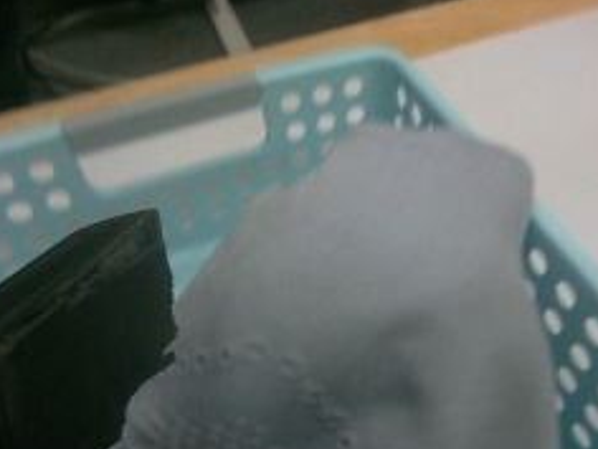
How much further from the lens than the point at (386,227) is the point at (163,46)?
My estimate is 1519 mm.
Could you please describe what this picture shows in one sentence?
The picture shows a piece of grey fabric in front of a light blue-green plastic basket with holes in its sides, with a dark object at the lower left.
Looking at this photo, would you say the point at (153,29) is nearer to the camera than the point at (133,201)? Write 1 for yes and 0 for no.
0
how far the point at (386,227) from the grey cloth at pixel (383,341)
About 23 mm.
How far away does the grey cloth at pixel (383,341) sit from the point where this was shot?
Its depth is about 106 mm.
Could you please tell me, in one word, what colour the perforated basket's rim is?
Teal
